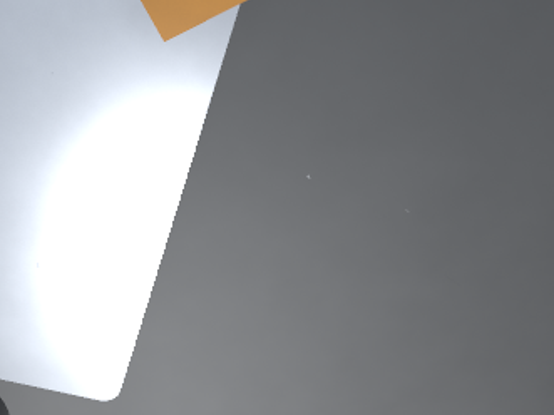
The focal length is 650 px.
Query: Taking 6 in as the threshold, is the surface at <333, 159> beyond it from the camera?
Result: Yes.
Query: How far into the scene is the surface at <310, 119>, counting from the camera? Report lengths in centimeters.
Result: 36.4 cm.
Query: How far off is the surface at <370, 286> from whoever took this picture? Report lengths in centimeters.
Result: 42.9 cm.
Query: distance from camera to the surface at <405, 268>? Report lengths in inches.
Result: 16.7 in.
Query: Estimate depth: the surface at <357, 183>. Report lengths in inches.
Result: 15.3 in.
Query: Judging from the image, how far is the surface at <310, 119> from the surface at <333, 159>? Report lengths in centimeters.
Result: 2.9 cm.
